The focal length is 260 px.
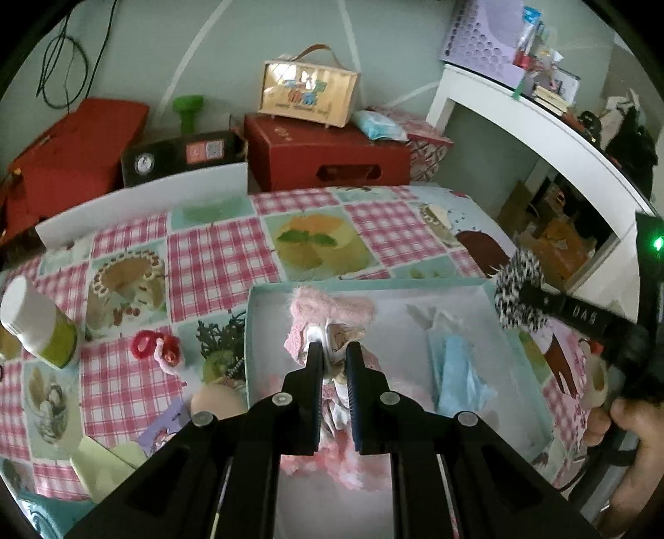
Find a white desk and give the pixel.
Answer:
[519, 107]

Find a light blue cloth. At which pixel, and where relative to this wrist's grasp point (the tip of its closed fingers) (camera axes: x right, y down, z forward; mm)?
(458, 372), offset (119, 47, 76)

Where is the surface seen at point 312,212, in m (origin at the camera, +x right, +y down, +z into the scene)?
(-0.025, -0.099, 0.336)

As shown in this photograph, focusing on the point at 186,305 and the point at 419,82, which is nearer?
the point at 186,305

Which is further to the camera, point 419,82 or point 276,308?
point 419,82

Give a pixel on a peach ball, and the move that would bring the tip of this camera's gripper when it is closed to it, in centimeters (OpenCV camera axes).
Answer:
(215,401), offset (-8.6, 5.3, 3.3)

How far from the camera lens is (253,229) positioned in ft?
0.970

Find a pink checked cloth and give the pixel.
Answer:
[215, 256]

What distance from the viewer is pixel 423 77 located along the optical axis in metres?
0.555

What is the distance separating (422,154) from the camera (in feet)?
1.900

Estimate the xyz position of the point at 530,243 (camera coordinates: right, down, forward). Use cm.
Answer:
(54.3, -11.5, 53.3)

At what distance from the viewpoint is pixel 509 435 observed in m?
0.188

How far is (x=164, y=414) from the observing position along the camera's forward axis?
0.479 feet

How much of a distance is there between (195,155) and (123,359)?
286 mm

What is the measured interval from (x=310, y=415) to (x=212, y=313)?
183 mm

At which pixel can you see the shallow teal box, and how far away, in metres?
[535,397], 0.212 metres

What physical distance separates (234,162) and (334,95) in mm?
255

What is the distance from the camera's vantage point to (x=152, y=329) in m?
0.198

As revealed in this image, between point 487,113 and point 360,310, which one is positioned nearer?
point 360,310

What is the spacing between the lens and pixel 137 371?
6.73 inches

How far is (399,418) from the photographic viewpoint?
0.217 ft

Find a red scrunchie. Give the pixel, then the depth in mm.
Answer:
[145, 343], 163 mm

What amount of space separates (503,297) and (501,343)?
9.5cm
